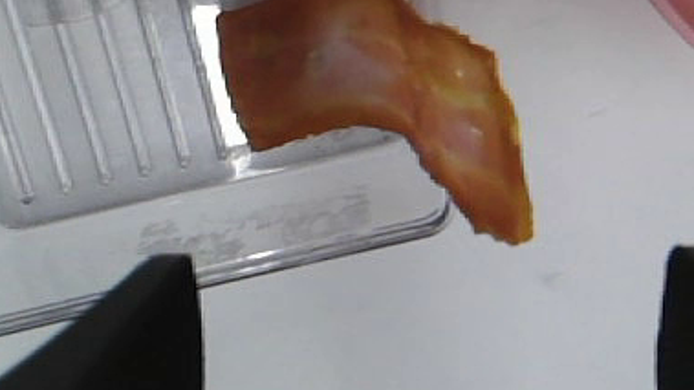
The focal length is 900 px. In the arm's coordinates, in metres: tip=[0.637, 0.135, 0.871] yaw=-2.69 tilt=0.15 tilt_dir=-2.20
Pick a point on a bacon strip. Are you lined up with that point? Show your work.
Bacon strip: at (378, 90)
Going straight down, the gripper lands at: (356, 54)
Error right in the picture ≈ 0.005 m
Error up in the picture ≈ -0.009 m
Picture right, in the arm's axes = (cos(yaw), sin(yaw)) = (cos(-2.69), sin(-2.69)) = (-0.900, -0.436)
Picture up, in the arm's axes = (-sin(yaw), cos(yaw)) = (0.436, -0.900)
Move = error right × picture right + error up × picture up = 0.005 × (-0.900, -0.436) + (-0.009) × (0.436, -0.900) = (-0.008, 0.006) m
Goal = tip + move = (0.637, 0.135) + (-0.008, 0.006) = (0.629, 0.141) m
Distance to move = √((-0.008)² + 0.006²) = 0.010 m
Lined up (within 0.02 m)? 0.010 < 0.02, so yes
